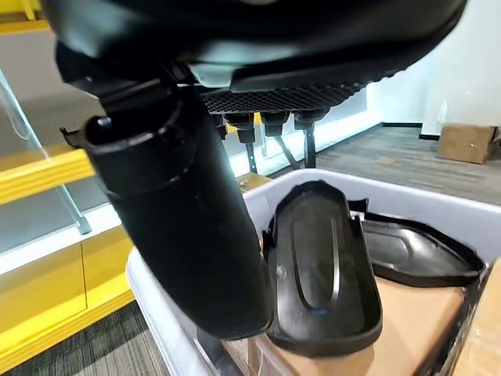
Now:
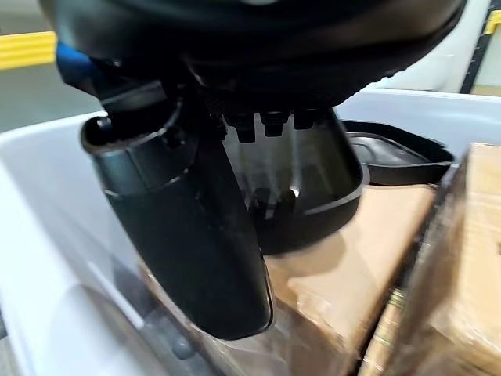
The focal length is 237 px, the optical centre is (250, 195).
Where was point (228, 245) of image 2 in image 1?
on the gripper
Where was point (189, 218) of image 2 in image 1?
on the gripper
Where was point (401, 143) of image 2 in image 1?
[439, 239]
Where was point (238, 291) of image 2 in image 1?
on the gripper
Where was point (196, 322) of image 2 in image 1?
on the gripper
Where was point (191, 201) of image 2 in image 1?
on the gripper
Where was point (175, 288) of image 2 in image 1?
on the gripper
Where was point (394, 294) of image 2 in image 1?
out of view
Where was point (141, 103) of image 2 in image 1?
on the gripper
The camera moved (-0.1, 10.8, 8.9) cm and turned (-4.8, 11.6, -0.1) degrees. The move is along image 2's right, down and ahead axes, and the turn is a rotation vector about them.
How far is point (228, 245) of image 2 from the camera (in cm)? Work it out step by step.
Match in image 1: it moves with the camera, so can't triangulate
Depth by eye ≈ 6.4 cm
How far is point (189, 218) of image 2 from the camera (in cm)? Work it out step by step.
Match in image 1: it moves with the camera, so can't triangulate
Depth by eye ≈ 5.7 cm
